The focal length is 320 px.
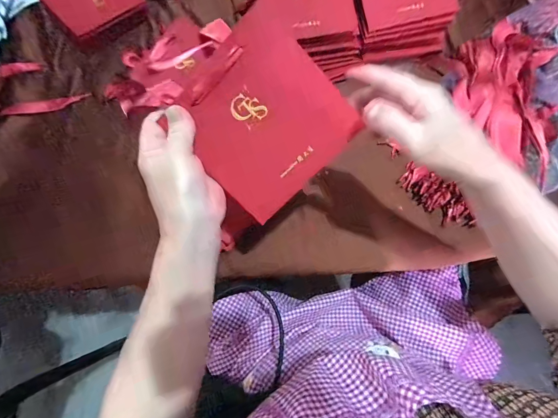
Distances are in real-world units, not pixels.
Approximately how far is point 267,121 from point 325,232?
0.723ft

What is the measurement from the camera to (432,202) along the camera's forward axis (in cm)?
44.6

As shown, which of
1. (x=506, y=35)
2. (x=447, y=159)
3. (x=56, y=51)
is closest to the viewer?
(x=447, y=159)

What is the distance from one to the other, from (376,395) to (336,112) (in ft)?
0.84

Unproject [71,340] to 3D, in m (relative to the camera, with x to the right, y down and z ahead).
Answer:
(-0.604, 0.385, 0.936)

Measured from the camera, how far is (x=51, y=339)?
897mm

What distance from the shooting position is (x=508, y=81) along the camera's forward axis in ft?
1.47

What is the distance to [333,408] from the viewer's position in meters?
0.26

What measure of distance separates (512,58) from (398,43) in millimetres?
179

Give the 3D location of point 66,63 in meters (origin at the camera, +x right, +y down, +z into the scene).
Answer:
(-0.385, -0.263, 0.587)

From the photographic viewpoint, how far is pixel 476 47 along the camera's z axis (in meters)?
0.50

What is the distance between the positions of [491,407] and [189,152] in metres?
0.31

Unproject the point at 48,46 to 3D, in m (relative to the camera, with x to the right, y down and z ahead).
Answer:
(-0.427, -0.301, 0.600)

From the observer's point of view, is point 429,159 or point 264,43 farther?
point 264,43

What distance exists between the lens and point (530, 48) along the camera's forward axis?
0.46 meters

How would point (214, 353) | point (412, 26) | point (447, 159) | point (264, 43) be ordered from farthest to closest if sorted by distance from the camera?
point (412, 26), point (214, 353), point (264, 43), point (447, 159)

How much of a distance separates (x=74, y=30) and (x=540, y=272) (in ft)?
2.40

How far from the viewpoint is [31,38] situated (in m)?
0.61

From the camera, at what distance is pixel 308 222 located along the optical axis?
18.43 inches

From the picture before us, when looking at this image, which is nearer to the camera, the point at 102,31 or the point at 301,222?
the point at 301,222

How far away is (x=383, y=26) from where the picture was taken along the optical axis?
554mm

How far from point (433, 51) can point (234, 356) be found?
1.923 feet

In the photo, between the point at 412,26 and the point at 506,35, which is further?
the point at 412,26
